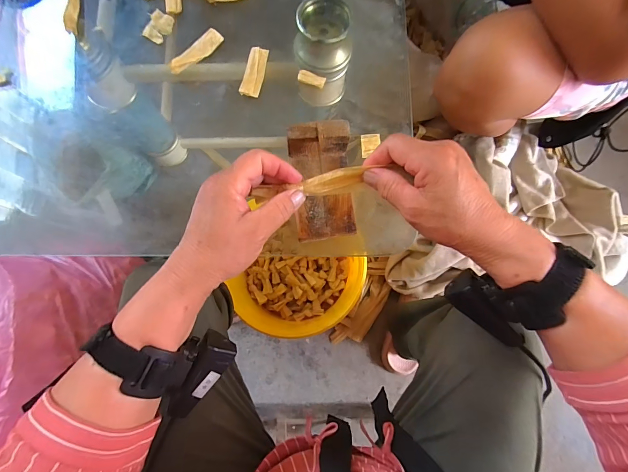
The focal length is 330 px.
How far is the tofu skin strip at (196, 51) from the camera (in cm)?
39.0
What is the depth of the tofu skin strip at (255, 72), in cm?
38.9
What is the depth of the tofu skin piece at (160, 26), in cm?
40.2
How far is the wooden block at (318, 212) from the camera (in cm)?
33.0
